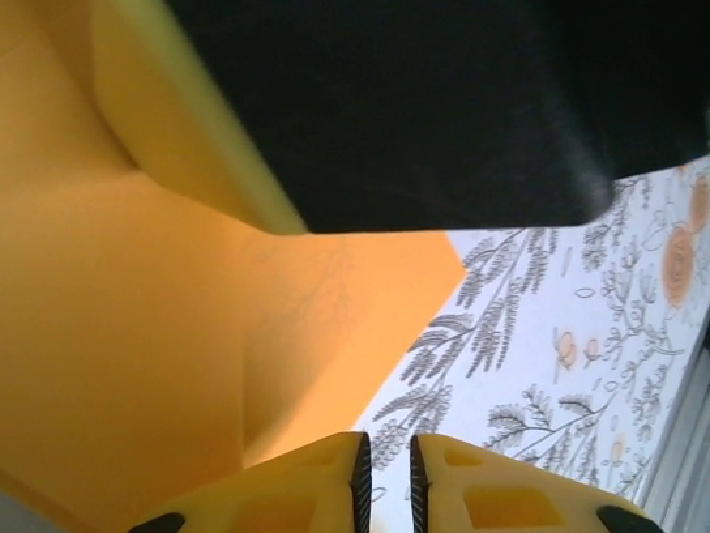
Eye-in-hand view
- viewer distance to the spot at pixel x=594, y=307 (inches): 7.4
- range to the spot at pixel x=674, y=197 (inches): 9.1
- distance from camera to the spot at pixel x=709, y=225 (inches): 10.4
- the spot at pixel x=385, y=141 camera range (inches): 2.1
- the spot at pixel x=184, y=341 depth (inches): 3.7
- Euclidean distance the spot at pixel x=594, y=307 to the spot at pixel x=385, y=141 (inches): 6.5
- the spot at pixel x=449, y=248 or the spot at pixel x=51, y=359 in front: spot at pixel x=51, y=359
